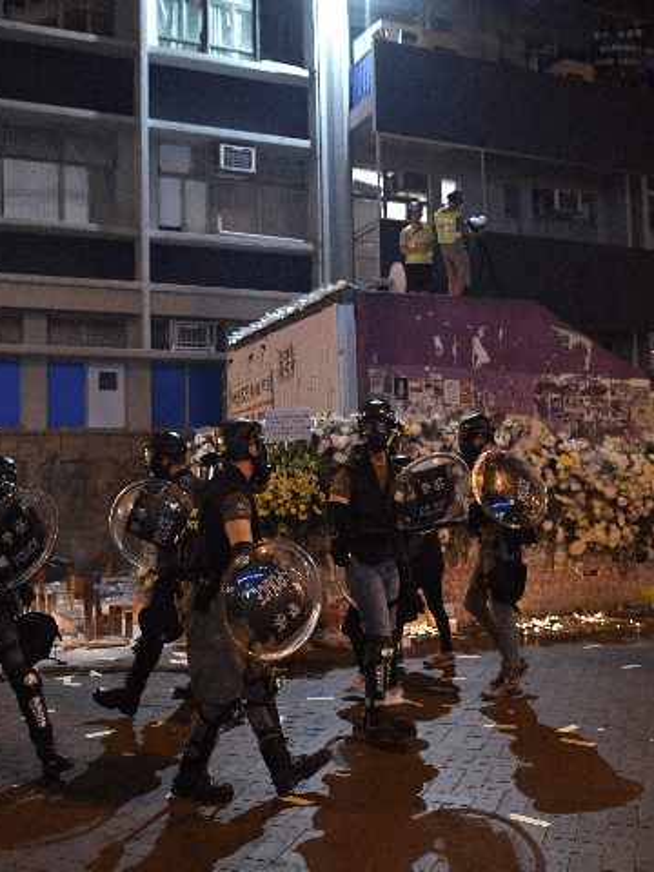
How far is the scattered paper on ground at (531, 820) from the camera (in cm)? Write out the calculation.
Opposite edges: (507, 815), (549, 825)
True size ≈ 23.4 cm
Size in the image = sqrt((549 - 507)^2 + (825 - 815)^2) = 43 px
Focal length ≈ 840 px
Distance from the camera = focal length * true size / size in the image = 840 * 23.4 / 43 = 457.1 cm
